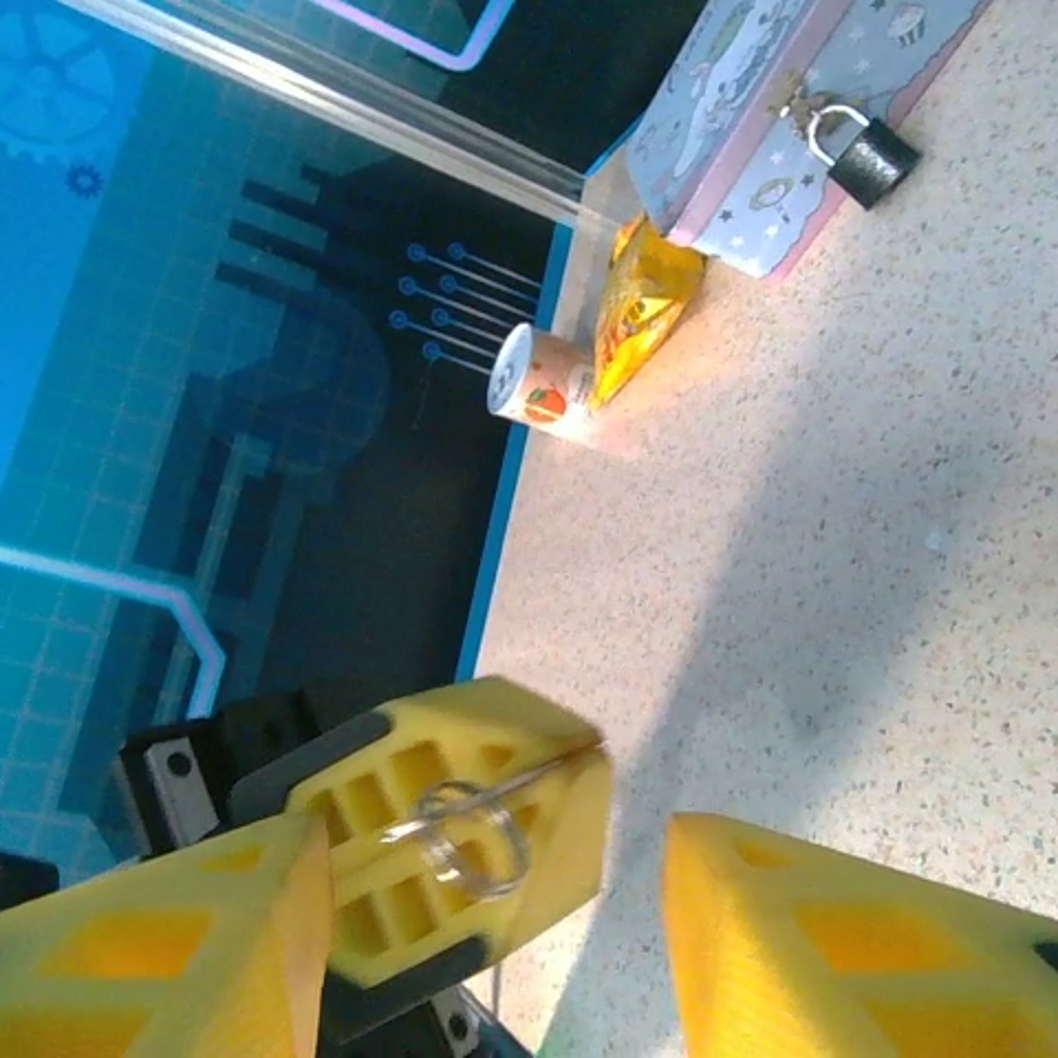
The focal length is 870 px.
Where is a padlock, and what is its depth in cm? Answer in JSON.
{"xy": [880, 159], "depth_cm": 40.2}
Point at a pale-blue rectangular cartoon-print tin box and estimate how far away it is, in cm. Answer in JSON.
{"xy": [728, 177], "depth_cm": 43.4}
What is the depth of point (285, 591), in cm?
76.6
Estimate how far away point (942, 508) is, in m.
0.334
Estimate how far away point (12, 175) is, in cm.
72.5
